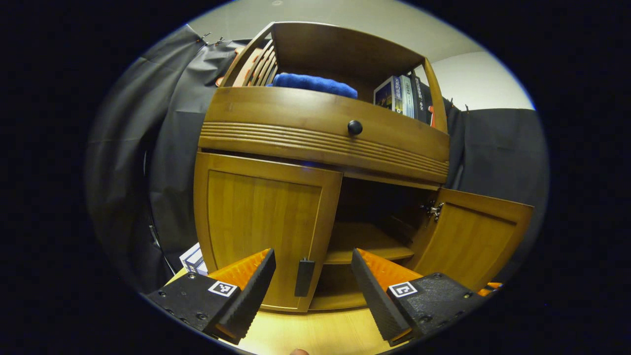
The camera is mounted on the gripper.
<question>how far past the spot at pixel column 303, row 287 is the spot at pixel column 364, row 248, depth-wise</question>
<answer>My estimate is 9.1 centimetres.</answer>
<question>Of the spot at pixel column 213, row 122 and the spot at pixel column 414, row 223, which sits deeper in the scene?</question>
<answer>The spot at pixel column 414, row 223 is farther.</answer>
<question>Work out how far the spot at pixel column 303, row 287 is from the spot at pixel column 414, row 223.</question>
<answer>Approximately 33.5 centimetres.</answer>
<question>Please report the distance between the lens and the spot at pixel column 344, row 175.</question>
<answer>The spot at pixel column 344, row 175 sits about 25.6 centimetres away.</answer>
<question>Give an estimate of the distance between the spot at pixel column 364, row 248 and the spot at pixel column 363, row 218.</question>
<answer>Best guess: 28.4 centimetres.</answer>
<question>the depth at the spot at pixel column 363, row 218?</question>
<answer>Roughly 63.4 centimetres.</answer>
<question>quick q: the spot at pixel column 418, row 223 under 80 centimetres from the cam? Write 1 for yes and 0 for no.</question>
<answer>1</answer>
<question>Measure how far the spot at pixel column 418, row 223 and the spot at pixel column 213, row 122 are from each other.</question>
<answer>Straight line: 52.6 centimetres.</answer>
